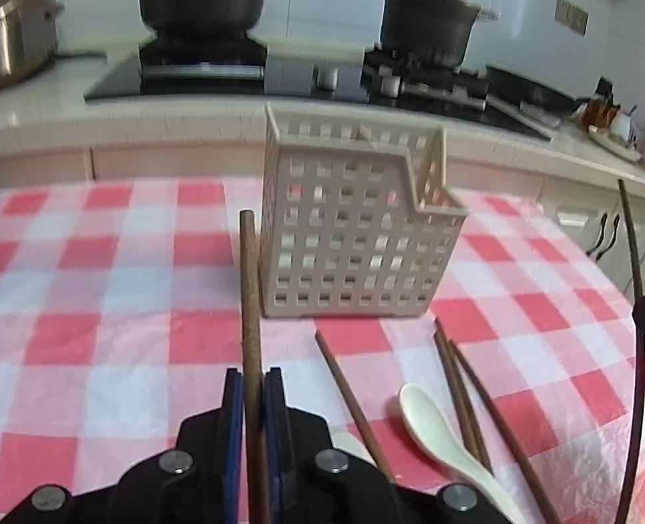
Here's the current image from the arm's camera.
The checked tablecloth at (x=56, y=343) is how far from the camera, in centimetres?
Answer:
25.5 cm
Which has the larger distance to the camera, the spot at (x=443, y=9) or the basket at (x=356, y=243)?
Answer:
The spot at (x=443, y=9)
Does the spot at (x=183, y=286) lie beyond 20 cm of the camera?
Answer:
Yes
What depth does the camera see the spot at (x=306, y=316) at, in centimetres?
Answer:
32.9 cm
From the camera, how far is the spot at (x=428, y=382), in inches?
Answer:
11.5 in
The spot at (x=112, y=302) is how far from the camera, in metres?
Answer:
0.302 m
